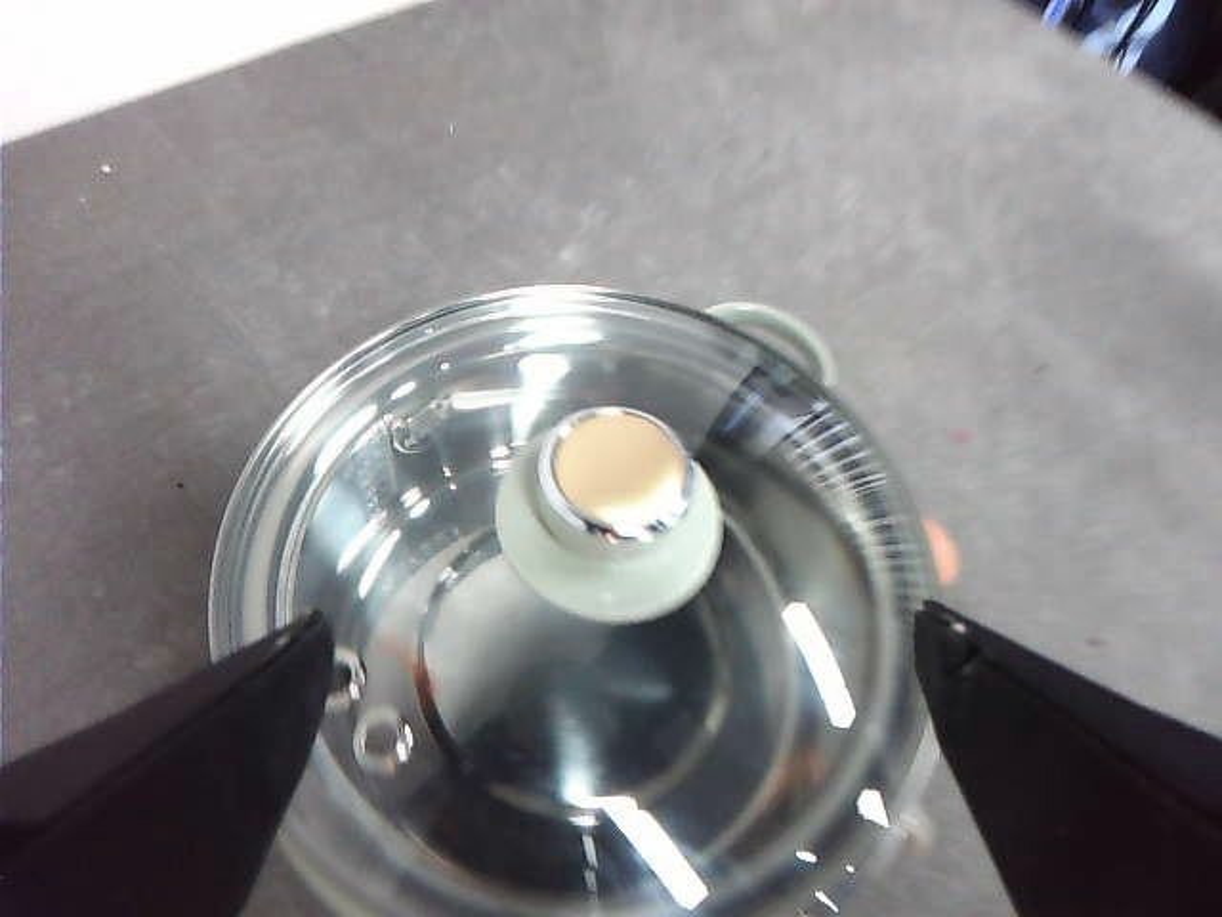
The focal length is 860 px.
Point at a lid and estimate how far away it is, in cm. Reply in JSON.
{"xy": [608, 558], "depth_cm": 24.8}
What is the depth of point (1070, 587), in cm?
46.8
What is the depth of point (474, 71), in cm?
64.3
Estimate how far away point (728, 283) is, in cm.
55.7
